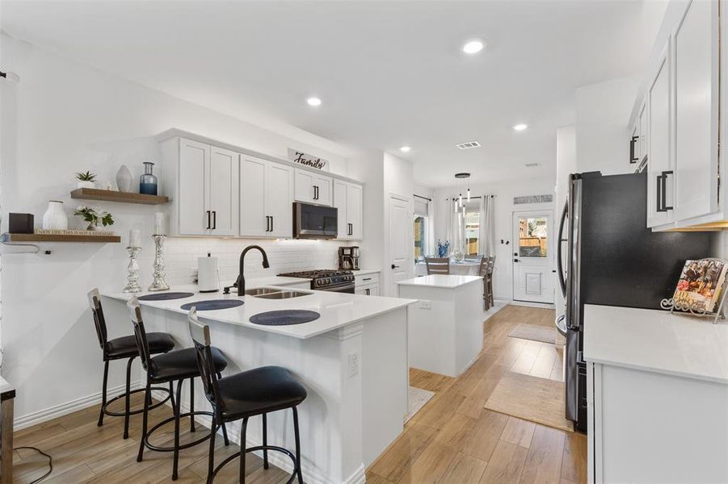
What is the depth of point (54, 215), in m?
2.49
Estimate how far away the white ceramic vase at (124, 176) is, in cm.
286.5
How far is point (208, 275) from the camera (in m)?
2.92
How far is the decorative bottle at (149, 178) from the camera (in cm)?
300.8
